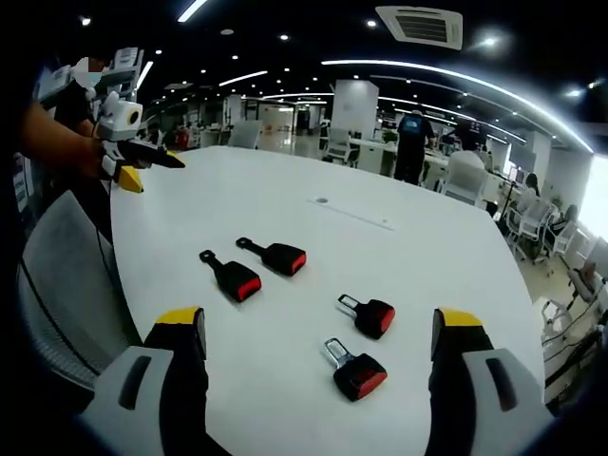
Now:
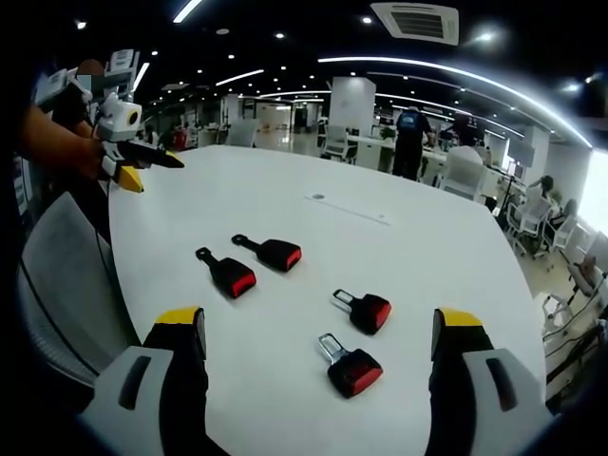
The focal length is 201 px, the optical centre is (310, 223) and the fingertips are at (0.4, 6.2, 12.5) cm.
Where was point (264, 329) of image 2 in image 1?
[270, 333]
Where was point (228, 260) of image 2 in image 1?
[233, 264]
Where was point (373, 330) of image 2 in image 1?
[378, 334]
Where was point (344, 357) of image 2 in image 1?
[349, 362]
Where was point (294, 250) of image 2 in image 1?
[300, 254]
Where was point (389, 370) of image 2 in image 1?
[392, 374]
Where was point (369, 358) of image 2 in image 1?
[374, 362]
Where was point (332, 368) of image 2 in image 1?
[338, 372]
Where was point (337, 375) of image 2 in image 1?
[343, 379]
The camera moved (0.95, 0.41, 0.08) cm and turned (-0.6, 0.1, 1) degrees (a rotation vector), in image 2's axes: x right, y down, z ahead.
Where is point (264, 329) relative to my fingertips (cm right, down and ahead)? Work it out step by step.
In image 1: (270, 333)
Lens distortion: too large to triangulate
Depth ≈ 24.5 cm
Right of the camera ≈ -6.4 cm
Down from the camera ≈ 14.6 cm
Offset = (right, down, depth) − fingertips = (-6.4, 14.6, 24.5) − (0.4, 6.2, 12.5) = (-6.8, 8.4, 12.0) cm
Would the fingertips close on that exact spot? no
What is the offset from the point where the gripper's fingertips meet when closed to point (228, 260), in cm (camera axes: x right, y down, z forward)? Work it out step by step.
In image 1: (233, 264)
Lens distortion: small
With the camera's turn undone = (233, 264) rotated by (0.6, -0.1, -1) degrees = (233, 263)
Disparity in x = 233 − 228 = 5 px, too small to triangulate
Depth ≈ 32.3 cm
Right of the camera ≈ -14.2 cm
Down from the camera ≈ 6.4 cm
Offset = (right, down, depth) − fingertips = (-14.2, 6.4, 32.3) − (0.4, 6.2, 12.5) = (-14.6, 0.2, 19.8) cm
Would the fingertips close on that exact spot? no
